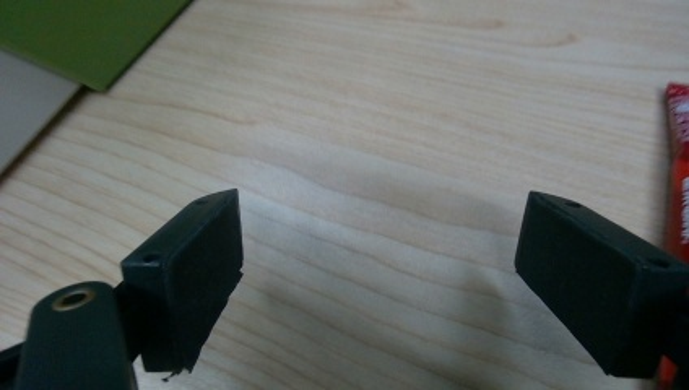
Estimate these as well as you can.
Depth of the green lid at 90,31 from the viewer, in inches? The camera sees the green lid at 90,31 at a depth of 5.4 inches.
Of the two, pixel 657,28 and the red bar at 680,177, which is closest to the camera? Of the red bar at 680,177 and pixel 657,28, the one nearer the lens is the red bar at 680,177.
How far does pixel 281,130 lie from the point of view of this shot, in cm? In this image, the depth of pixel 281,130 is roughly 14.1 centimeters.
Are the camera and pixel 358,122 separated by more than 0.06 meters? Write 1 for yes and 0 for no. 1
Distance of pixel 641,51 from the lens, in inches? From the viewpoint of this photo, pixel 641,51 is 6.2 inches away.
